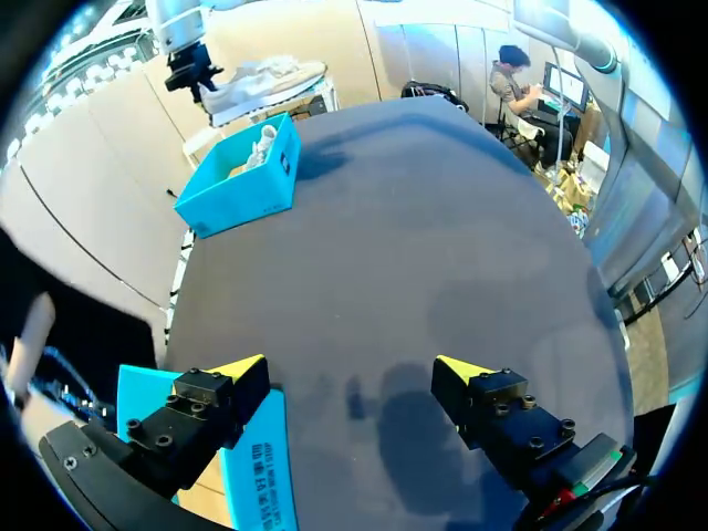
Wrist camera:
| lens-to-surface at (278,339) distance (metres) | 0.37 |
| the surface at (334,163) camera range (metres) | 0.61 |
| the surface at (257,127) observed depth (metres) | 0.65 |
| farther target (the surface at (254,384), the surface at (256,420)) | surface at (256,420) |
